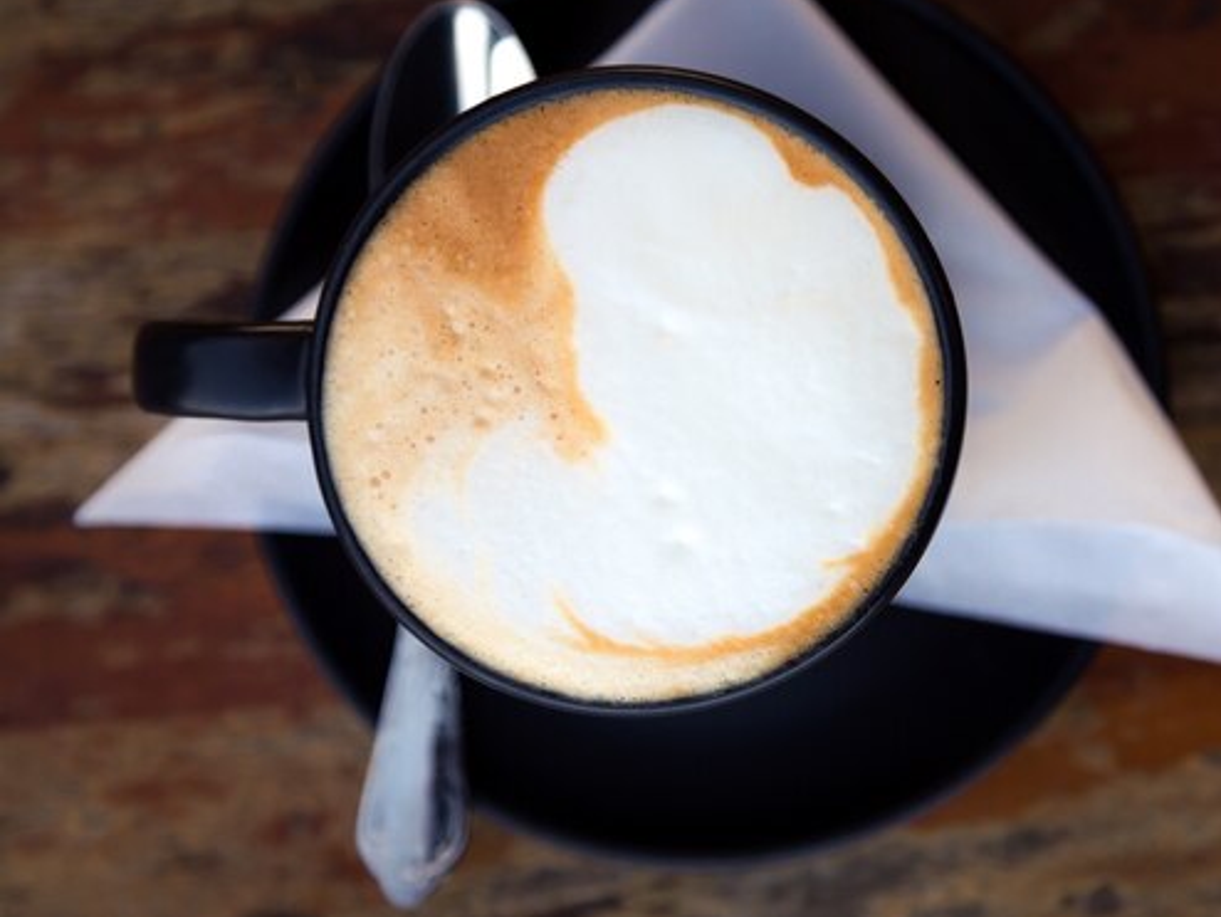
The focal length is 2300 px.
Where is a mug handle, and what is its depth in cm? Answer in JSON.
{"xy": [223, 369], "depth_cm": 33.3}
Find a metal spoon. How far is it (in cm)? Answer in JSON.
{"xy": [428, 680], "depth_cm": 37.8}
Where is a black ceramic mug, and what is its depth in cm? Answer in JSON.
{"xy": [305, 357], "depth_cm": 33.6}
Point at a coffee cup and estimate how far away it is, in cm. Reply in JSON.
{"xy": [616, 386], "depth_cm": 34.0}
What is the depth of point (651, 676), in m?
0.348
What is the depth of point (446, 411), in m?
0.343
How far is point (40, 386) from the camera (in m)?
0.418
